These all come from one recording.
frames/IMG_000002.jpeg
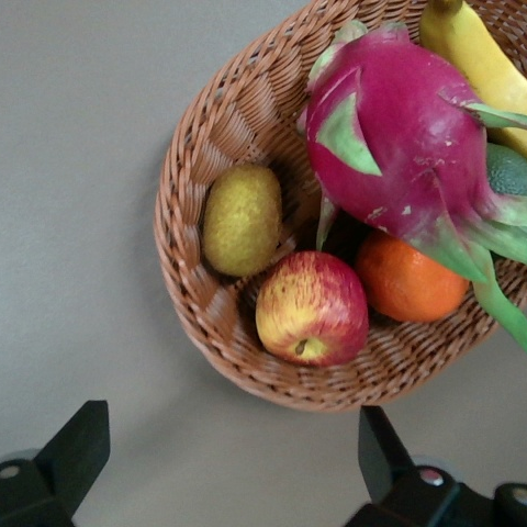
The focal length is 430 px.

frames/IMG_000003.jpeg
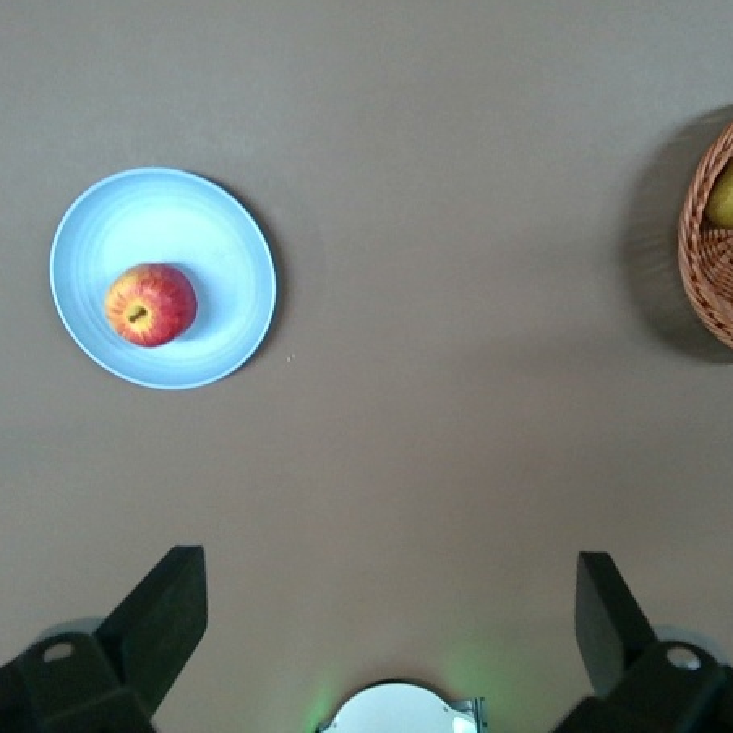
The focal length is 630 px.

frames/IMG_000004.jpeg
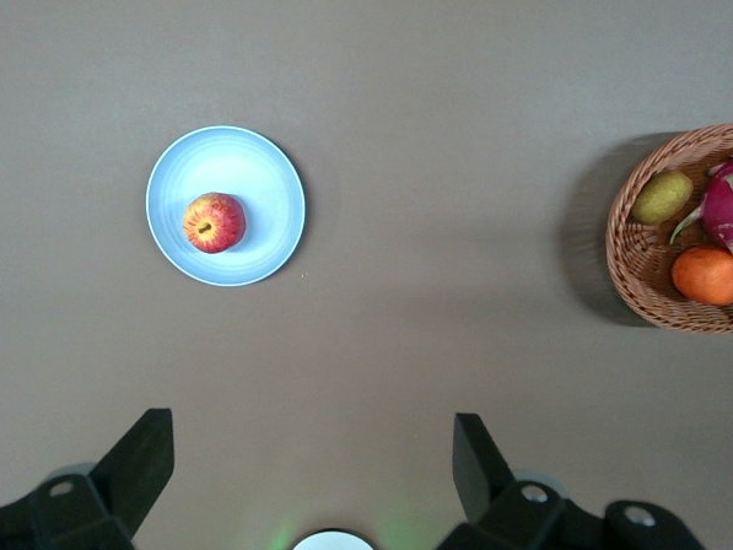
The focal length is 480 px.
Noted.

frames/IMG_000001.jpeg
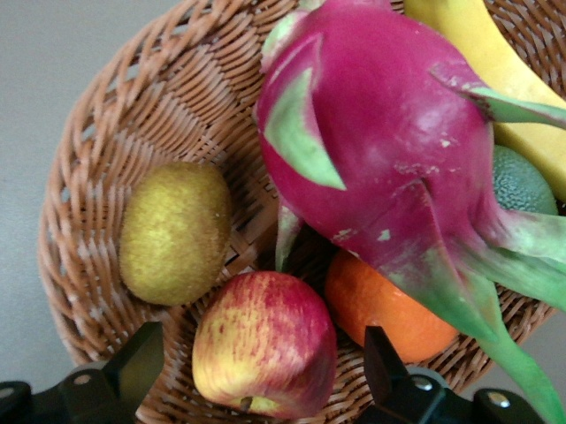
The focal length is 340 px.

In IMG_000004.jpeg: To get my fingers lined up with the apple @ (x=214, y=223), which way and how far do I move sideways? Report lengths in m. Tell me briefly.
Approximately 0.141 meters left.
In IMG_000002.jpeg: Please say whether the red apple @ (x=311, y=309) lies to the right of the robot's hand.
Yes
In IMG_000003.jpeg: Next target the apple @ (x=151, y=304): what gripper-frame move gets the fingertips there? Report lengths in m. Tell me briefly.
Estimate: 0.226 meters left, 0.069 meters up and 0.369 meters forward.
